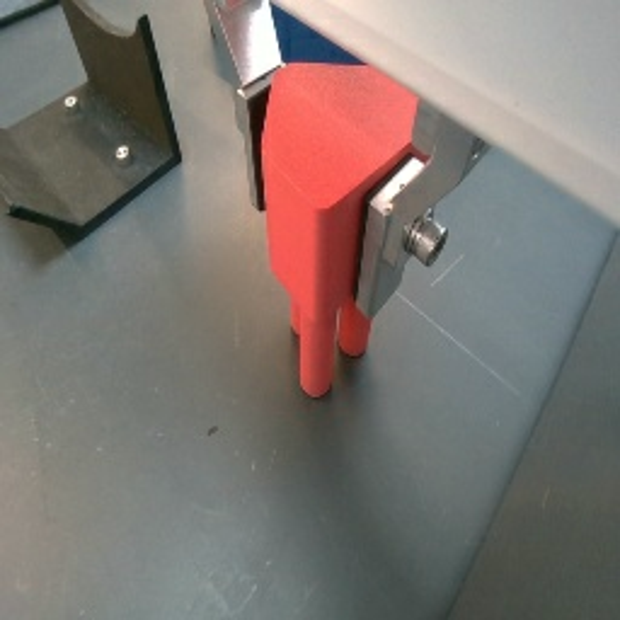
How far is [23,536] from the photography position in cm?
15.9

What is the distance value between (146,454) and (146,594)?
4.4 cm

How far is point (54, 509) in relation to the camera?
163mm

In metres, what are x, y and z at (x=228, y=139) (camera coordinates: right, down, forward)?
(-0.055, -0.096, 0.282)

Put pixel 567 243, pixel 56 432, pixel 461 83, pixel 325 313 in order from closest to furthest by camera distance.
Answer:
pixel 461 83
pixel 325 313
pixel 56 432
pixel 567 243

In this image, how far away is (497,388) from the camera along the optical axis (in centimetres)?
18.5

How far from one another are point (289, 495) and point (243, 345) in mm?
64

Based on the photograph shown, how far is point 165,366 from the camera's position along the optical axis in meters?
0.195

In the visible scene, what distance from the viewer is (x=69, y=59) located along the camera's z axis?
344 mm

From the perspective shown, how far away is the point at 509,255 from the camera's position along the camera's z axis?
22.5cm

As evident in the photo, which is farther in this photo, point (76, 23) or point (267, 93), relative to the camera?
point (76, 23)

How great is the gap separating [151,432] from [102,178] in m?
0.149

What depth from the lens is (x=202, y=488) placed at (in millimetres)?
167

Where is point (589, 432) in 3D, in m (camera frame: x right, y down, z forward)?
(0.114, 0.036, 0.149)

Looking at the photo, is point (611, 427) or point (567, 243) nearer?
point (611, 427)

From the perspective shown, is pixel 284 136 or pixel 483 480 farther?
pixel 483 480

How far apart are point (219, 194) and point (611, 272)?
0.760 ft

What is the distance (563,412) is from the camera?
0.163 m

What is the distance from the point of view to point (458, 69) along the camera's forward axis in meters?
0.066

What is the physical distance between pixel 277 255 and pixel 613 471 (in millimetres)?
134

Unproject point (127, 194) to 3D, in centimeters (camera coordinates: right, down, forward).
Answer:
(-11.7, -5.7, 24.9)

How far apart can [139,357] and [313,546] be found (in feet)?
0.373

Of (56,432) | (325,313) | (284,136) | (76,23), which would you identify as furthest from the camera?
(76,23)
